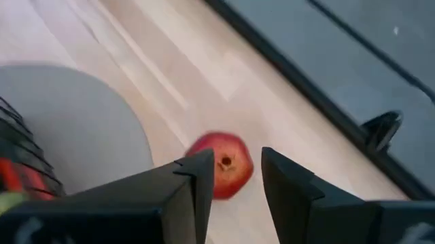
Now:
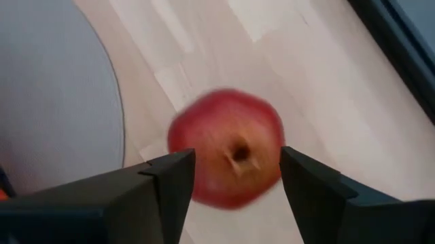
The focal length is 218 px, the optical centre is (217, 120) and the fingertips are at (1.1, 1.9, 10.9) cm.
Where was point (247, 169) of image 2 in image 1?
[231, 170]
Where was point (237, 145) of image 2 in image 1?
[224, 157]
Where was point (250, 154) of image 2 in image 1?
[231, 162]
